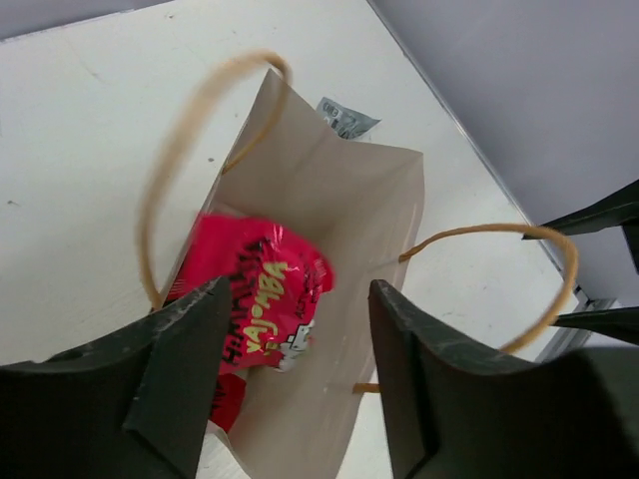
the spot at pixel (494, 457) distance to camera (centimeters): 5
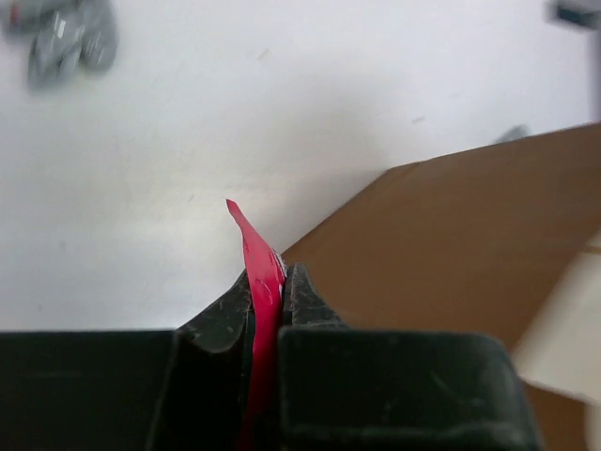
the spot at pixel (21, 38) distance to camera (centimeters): 29
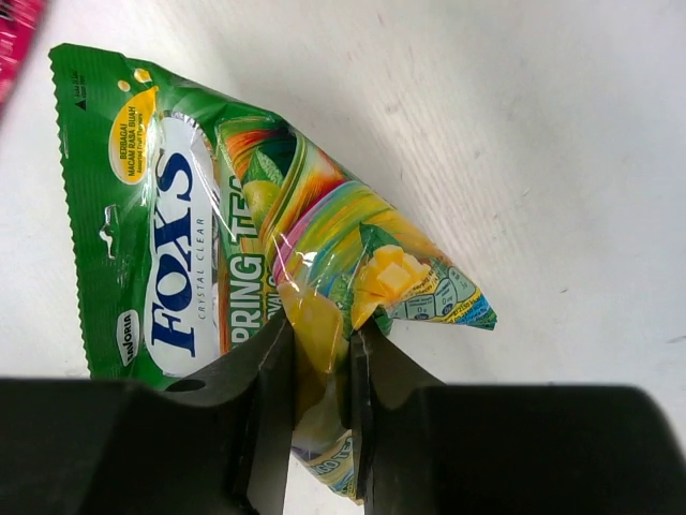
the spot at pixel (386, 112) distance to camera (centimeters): 21
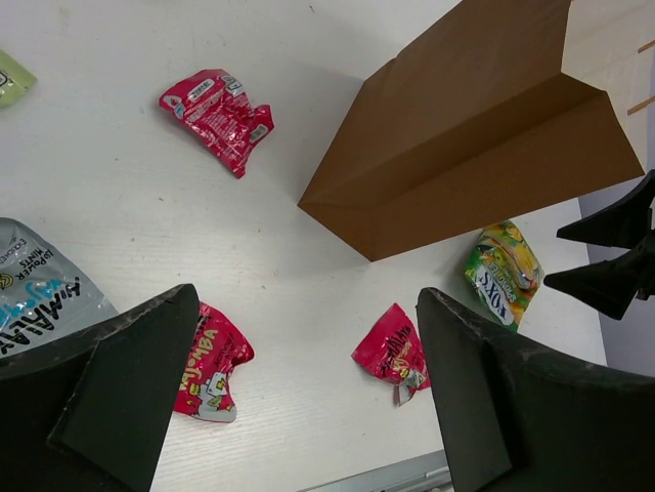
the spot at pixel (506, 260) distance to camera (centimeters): 53
